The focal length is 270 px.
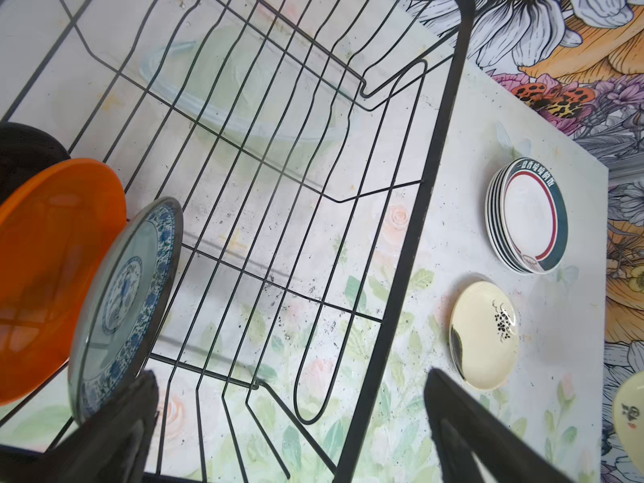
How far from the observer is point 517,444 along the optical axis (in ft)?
0.235

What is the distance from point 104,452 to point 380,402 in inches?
14.58

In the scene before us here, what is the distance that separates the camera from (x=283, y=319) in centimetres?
31.9

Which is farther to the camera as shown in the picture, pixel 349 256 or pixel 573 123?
pixel 573 123

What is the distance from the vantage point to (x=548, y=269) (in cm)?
49.3

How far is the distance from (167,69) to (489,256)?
54.0cm

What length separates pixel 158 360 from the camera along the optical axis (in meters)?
0.253

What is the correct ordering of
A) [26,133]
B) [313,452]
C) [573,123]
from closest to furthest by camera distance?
[26,133]
[313,452]
[573,123]

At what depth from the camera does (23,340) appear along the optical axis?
164mm

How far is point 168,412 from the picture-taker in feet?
0.852

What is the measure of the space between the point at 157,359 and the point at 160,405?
4.5cm

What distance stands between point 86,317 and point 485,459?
165mm

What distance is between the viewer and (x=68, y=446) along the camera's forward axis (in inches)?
2.27

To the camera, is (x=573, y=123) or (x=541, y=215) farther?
(x=573, y=123)

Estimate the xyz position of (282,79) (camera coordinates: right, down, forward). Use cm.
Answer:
(-5.0, -18.9, 32.8)

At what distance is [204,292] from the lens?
27.8 centimetres

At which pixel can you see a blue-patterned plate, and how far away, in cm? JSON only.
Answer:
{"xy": [126, 309], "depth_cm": 20.2}

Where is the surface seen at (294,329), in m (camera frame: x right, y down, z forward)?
(-0.035, 0.097, 0.325)

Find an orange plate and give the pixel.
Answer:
[29,284]
